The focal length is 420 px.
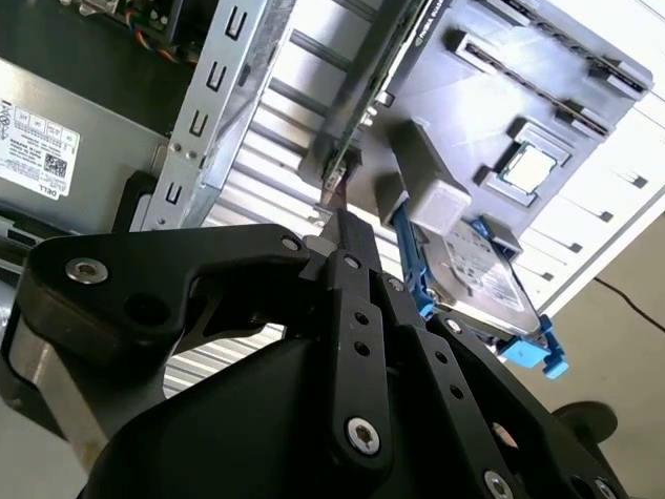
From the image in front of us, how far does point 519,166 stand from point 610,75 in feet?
0.29

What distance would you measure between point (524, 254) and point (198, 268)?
15.70 inches

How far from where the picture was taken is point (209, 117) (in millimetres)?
179

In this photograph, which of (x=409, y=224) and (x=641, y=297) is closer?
(x=409, y=224)

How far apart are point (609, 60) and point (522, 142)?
3.15 inches

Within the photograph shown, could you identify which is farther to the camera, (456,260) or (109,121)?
(456,260)

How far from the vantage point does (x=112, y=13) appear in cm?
27.4

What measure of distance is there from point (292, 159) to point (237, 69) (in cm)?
19.8

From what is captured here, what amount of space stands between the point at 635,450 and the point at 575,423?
403 mm

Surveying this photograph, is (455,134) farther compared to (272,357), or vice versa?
(455,134)

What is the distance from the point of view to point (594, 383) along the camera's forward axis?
171.3 cm

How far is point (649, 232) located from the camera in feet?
4.33

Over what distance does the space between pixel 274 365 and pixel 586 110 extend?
1.102ft

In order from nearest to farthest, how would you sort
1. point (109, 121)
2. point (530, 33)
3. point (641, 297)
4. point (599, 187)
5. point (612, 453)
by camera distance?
point (109, 121) → point (530, 33) → point (599, 187) → point (641, 297) → point (612, 453)

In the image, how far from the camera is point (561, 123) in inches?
13.30

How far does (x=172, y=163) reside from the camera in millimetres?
190

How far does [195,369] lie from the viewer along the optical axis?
514 millimetres

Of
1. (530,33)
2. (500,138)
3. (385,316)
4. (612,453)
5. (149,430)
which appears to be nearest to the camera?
(149,430)

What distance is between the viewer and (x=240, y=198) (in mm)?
387

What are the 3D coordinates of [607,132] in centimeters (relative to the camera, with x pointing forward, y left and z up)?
(32.3, -21.6, 9.2)

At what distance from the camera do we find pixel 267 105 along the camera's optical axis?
0.34 metres

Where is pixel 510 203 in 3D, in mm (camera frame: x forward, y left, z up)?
(377, -161, 42)

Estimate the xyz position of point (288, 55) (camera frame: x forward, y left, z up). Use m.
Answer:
(0.322, 0.034, 0.152)
